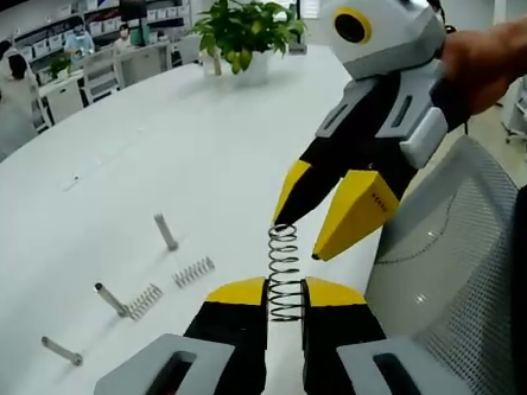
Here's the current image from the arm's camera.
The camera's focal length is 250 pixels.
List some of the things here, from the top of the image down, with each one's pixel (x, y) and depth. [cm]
- white office chair: [188, 46]; 144.0 cm
- white office chair: [101, 80]; 222.0 cm
- metal pin: [171, 243]; 28.6 cm
- metal pin: [102, 291]; 17.3 cm

